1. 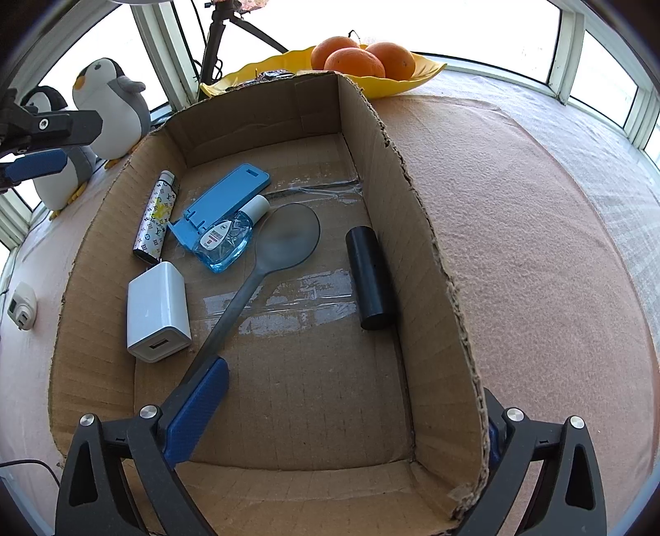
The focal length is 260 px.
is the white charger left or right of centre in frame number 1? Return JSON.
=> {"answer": "left"}
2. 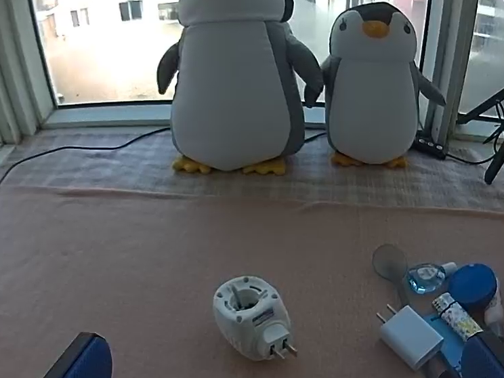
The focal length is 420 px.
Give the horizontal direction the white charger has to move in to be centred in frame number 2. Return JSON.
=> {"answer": "left"}
